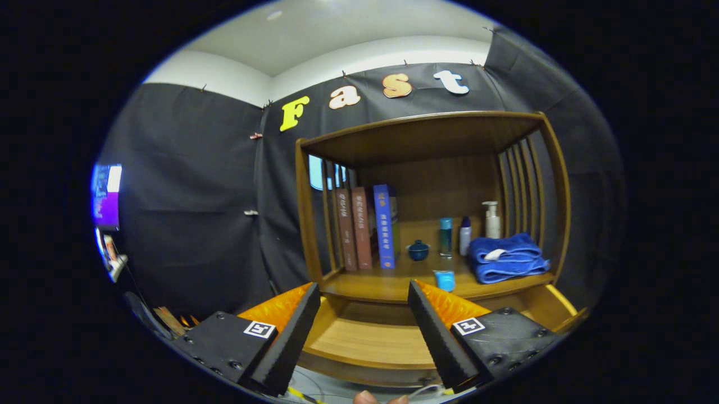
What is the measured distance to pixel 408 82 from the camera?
0.923m

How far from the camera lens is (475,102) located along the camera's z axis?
0.790 m

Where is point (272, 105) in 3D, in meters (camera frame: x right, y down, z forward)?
(-0.838, -1.098, 1.273)

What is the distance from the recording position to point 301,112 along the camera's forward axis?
1164mm

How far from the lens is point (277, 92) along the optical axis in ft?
4.295

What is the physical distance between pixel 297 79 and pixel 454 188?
178.9 centimetres

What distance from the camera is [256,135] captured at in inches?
47.98

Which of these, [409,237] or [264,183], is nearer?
[409,237]

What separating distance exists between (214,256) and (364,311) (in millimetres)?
1016

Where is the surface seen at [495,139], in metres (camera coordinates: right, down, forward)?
(0.348, -0.210, 0.358)

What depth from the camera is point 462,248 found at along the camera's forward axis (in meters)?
0.498

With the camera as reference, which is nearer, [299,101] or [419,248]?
[419,248]

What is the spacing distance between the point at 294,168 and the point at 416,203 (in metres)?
0.896

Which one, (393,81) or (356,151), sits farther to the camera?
(393,81)

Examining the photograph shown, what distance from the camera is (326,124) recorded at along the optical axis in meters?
1.097

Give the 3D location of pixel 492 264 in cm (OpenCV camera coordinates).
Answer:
(26.1, 12.6, 28.8)

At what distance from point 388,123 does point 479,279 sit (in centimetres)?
39.6

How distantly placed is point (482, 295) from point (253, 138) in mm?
1701

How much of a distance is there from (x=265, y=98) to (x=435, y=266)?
81.83 inches

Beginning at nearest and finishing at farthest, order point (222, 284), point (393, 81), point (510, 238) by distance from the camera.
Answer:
point (510, 238) < point (222, 284) < point (393, 81)

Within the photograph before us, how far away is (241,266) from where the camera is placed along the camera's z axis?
3.283 ft

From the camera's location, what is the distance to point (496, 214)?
1.484 feet

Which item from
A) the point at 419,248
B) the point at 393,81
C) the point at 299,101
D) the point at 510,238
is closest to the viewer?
the point at 510,238
